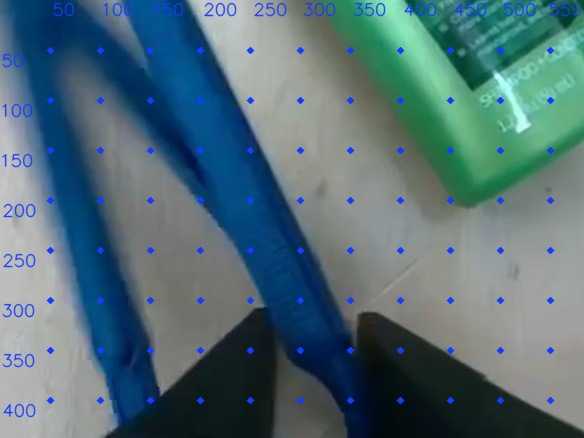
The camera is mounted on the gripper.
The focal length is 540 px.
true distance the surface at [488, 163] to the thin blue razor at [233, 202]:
4.8 centimetres
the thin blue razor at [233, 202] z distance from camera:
10.8 centimetres
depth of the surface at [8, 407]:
11.0 centimetres
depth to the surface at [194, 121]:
11.2 centimetres
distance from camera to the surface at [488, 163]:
9.7 centimetres
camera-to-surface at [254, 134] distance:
11.5 centimetres
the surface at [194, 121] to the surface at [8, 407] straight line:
7.3 centimetres
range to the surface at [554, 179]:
12.4 centimetres
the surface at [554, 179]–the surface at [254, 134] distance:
6.9 centimetres
